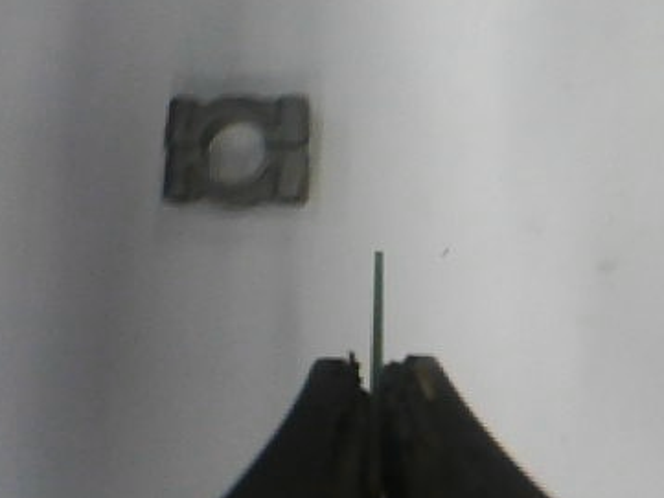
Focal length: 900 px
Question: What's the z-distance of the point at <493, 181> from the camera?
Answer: 32.2 cm

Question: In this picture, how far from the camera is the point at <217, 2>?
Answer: 35.4 cm

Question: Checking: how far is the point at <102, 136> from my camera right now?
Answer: 34.7 cm

